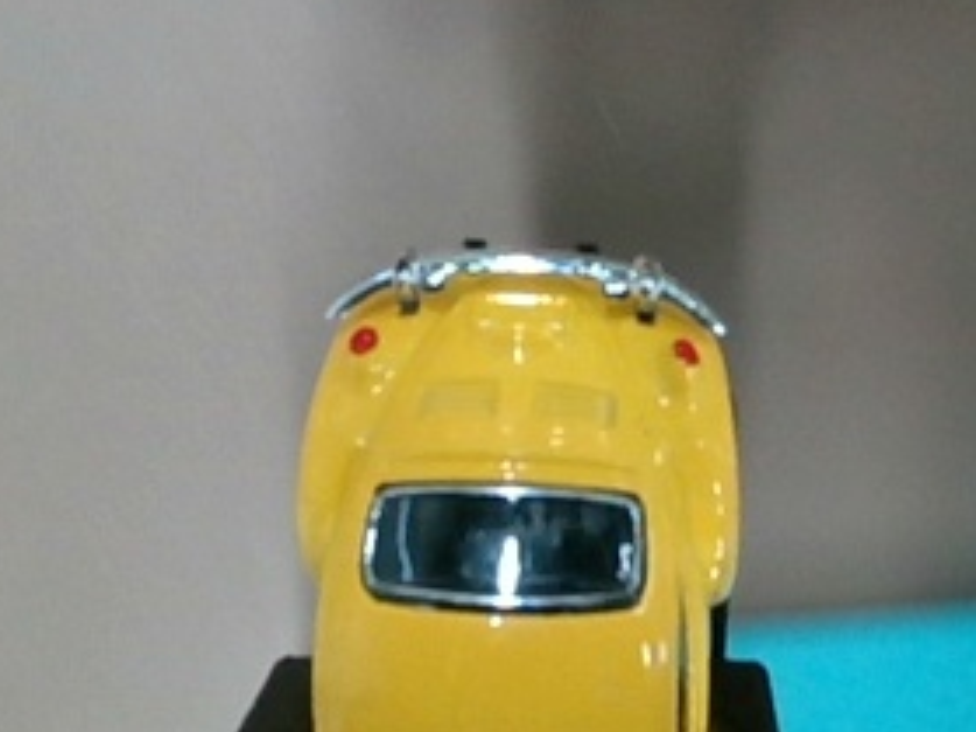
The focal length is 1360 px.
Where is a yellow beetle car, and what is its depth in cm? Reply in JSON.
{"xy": [515, 502], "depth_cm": 12.4}
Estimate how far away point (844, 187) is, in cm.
31.6
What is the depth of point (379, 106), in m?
0.295
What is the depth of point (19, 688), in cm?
34.0
